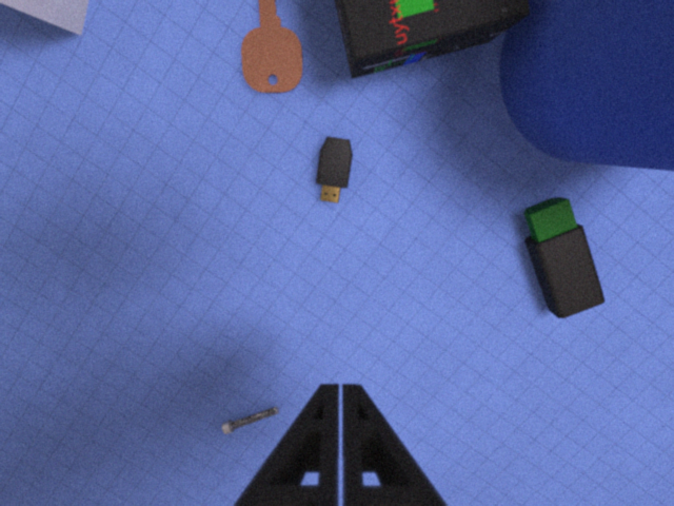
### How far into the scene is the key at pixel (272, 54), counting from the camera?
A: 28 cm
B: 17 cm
B

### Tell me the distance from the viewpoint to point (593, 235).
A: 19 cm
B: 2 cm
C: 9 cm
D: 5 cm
A

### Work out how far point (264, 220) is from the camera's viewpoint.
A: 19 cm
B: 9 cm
A

